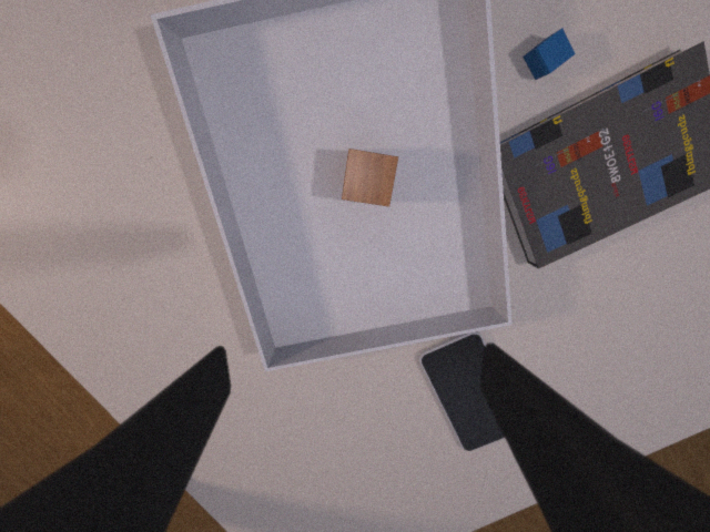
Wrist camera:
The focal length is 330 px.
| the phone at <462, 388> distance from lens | 39.3 centimeters |
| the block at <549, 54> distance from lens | 28.1 centimeters |
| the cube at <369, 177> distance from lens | 28.5 centimeters |
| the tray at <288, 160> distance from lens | 31.9 centimeters |
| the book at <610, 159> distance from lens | 30.9 centimeters |
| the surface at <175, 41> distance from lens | 27.5 centimeters |
